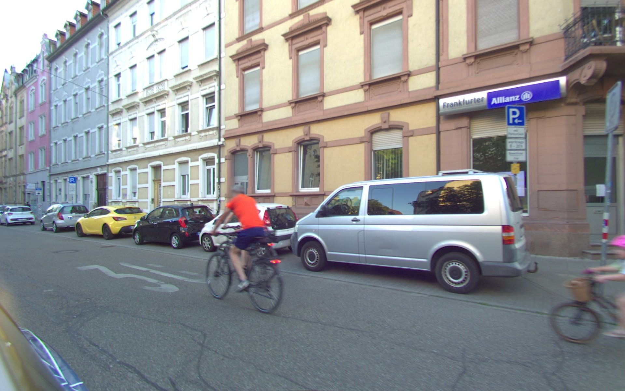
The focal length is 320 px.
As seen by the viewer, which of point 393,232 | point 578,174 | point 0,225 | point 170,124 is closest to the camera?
point 393,232

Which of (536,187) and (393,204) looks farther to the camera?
(536,187)

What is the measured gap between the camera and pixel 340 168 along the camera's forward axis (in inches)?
480

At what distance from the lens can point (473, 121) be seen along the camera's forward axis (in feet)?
31.1

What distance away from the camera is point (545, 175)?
827 cm

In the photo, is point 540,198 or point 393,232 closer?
point 393,232

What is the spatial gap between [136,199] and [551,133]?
72.7 feet

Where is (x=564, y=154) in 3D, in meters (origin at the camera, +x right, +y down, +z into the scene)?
(6.37, -0.96, 8.04)

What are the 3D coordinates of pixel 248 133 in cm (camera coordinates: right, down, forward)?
(-272, -273, 1496)

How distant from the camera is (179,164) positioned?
61.9ft

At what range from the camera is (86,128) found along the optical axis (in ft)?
88.8

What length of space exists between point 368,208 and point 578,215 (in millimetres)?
5675

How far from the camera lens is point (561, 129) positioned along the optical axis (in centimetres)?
809

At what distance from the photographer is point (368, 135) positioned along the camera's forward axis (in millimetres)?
11437

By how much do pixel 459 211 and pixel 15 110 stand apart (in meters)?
54.2

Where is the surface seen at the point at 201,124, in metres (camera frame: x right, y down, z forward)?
(-5.72, -3.63, 17.52)

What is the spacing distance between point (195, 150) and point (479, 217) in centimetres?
1553

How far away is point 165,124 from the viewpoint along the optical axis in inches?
769

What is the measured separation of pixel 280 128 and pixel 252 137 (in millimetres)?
1837

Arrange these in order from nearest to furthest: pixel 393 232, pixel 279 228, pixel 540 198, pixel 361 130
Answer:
pixel 279 228 < pixel 393 232 < pixel 540 198 < pixel 361 130

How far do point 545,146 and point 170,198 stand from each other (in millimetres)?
17877

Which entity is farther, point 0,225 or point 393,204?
point 0,225

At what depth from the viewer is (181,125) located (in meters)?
19.1
